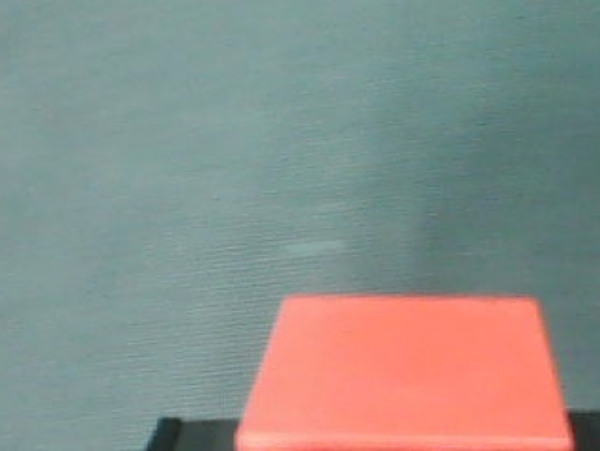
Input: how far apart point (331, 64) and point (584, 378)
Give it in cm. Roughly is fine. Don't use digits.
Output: twelve centimetres
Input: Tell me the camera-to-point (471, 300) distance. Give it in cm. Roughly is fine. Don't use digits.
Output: twelve centimetres
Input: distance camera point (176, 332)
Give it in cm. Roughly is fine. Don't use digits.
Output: twenty-seven centimetres
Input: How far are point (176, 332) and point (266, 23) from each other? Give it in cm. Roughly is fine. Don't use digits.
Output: nine centimetres
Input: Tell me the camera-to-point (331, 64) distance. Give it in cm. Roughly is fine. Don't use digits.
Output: twenty-seven centimetres
